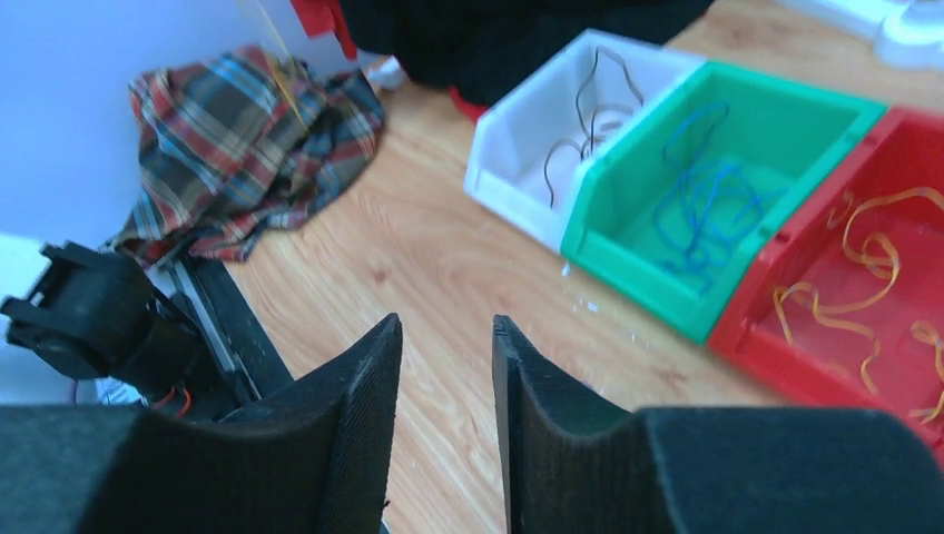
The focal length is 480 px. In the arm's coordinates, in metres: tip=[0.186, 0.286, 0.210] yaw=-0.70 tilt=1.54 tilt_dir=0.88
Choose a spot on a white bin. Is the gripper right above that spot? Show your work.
White bin: pixel (532, 119)
Going straight down, the gripper lands at: (554, 485)
Offset right in the picture ~ 0.022 m, after correcting for the viewing angle (in raw pixels, the point is left of the landing spot)
Offset up in the picture ~ 0.295 m
Picture right, in the arm's axes = (cos(yaw), sin(yaw)) = (cos(-0.70), sin(-0.70)) = (0.765, -0.644)
Picture up, in the arm's axes = (-sin(yaw), cos(yaw)) = (0.644, 0.765)
Move = offset right * picture right + offset up * picture up = 0.022 * (0.765, -0.644) + 0.295 * (0.644, 0.765) = (0.207, 0.212) m
Target = tip + move = (0.186, 0.286) + (0.207, 0.212) = (0.393, 0.498) m
Distance to move = sqrt(0.207**2 + 0.212**2) = 0.296 m
Lined up (within 0.02 m)? 0.296 >= 0.02, so no
